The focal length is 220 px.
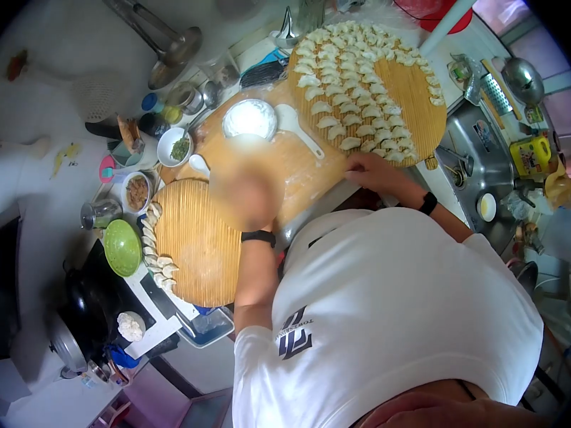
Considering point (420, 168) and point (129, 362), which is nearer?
point (420, 168)

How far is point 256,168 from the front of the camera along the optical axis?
20.56 inches

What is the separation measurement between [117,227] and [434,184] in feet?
3.542

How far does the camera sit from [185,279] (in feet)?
2.055

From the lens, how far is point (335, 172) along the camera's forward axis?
560mm

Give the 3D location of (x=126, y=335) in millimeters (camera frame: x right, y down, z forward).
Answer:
(-598, 451, 570)

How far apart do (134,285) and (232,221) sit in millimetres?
526

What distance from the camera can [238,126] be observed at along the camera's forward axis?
53.9 cm

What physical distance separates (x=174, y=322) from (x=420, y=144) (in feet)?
3.309

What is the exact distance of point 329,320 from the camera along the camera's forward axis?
7.82 inches

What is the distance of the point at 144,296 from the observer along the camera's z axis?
67.2 centimetres

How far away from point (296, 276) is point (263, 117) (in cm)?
43.0

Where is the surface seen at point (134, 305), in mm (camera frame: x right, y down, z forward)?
(-612, 362, 679)

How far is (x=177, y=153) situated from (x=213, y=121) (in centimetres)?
14.4

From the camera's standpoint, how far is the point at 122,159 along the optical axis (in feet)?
1.656

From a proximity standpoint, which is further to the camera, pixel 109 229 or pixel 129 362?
pixel 129 362

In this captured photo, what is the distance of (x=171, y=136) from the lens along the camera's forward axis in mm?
556

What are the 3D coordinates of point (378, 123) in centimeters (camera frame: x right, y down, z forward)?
(24.8, -24.2, 51.2)

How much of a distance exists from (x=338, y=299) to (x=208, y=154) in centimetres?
52.5

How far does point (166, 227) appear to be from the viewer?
1.978 ft
